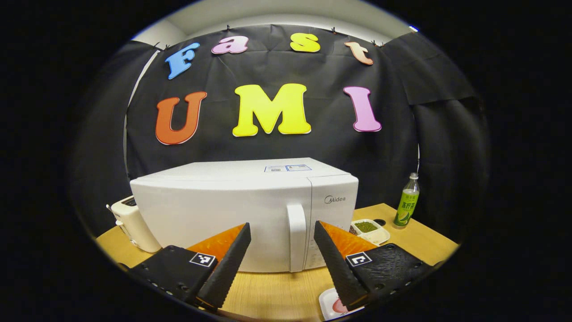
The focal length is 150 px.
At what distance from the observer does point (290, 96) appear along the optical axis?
1.873 feet

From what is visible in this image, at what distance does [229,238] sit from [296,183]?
0.107 meters

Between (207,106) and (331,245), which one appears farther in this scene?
(207,106)

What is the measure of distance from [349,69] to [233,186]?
0.842 meters

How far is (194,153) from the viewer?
0.533 meters

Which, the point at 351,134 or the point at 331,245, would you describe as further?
the point at 351,134

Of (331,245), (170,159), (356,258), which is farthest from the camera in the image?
(170,159)

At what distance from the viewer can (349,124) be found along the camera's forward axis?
0.571 meters

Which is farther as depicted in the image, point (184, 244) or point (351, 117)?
point (351, 117)

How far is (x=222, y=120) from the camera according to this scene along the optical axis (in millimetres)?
549

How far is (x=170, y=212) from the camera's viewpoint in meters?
0.155

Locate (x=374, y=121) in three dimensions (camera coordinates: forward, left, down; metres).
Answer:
(0.572, -0.438, -0.231)

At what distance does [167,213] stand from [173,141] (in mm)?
523

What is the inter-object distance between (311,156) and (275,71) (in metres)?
0.502

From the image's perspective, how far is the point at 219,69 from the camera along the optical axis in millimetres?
521

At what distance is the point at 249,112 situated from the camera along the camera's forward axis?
0.563 m

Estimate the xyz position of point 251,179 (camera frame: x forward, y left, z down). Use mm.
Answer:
(185, 44, 25)

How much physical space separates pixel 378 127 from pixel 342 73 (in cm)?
37.3

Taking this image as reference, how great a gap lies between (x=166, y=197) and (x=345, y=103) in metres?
0.724

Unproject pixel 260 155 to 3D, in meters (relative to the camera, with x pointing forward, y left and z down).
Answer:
(0.576, 0.098, -0.033)

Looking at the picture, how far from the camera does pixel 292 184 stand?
0.172m

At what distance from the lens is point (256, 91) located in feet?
1.843

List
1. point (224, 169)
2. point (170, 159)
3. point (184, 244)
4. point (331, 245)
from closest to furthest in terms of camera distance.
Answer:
point (331, 245) → point (184, 244) → point (224, 169) → point (170, 159)
